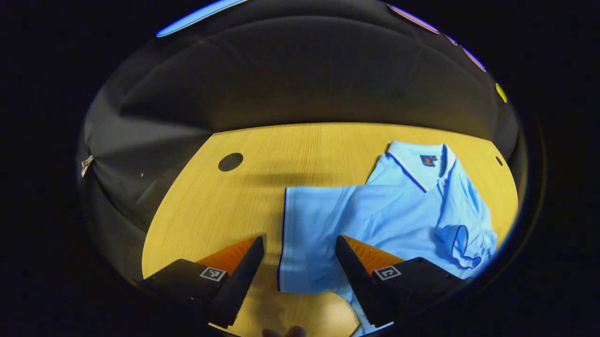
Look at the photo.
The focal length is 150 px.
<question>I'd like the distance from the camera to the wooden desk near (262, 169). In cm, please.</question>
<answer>25 centimeters</answer>
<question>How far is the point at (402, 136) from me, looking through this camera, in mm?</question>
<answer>267 millimeters</answer>
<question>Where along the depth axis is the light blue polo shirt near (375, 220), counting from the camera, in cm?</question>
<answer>15 centimeters</answer>
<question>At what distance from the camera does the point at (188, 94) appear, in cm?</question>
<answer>21 centimeters</answer>
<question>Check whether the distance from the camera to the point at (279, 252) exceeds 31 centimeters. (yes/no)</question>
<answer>No</answer>
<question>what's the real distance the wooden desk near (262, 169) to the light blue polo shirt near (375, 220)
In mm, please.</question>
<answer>196 millimeters</answer>
